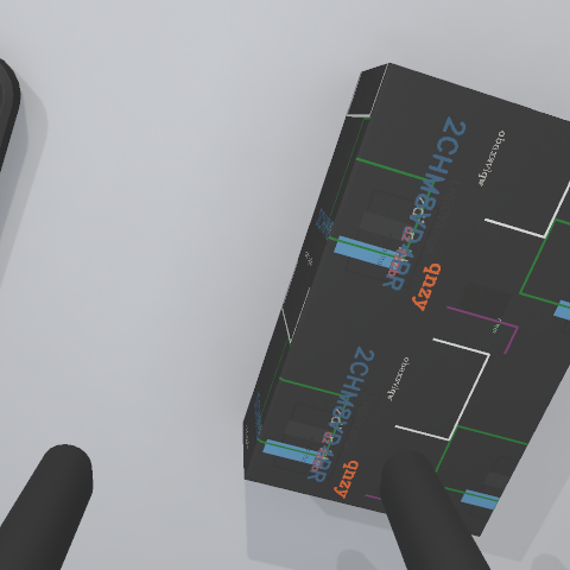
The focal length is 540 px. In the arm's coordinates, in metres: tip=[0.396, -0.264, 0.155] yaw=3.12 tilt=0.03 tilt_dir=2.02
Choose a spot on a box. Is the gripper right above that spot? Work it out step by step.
Box: pixel (435, 293)
Spot straight below the gripper: (236, 329)
Gap right in the picture ~ 0.046 m
Gap up in the picture ~ 0.022 m
Picture right, in the arm's axes = (cos(yaw), sin(yaw)) = (cos(3.12), sin(3.12)) = (-1.000, 0.022)
Picture up, in the arm's axes = (-sin(yaw), cos(yaw)) = (-0.022, -1.000)
Move = gap right * picture right + gap up * picture up = 0.046 * (-1.000, 0.022) + 0.022 * (-0.022, -1.000) = (-0.046, -0.021) m
Goal = tip + move = (0.396, -0.264) + (-0.046, -0.021) = (0.350, -0.285) m
Length of the move = sqrt((-0.046)**2 + (-0.021)**2) = 0.051 m
Lined up (within 0.02 m)? 0.051 >= 0.02, so no
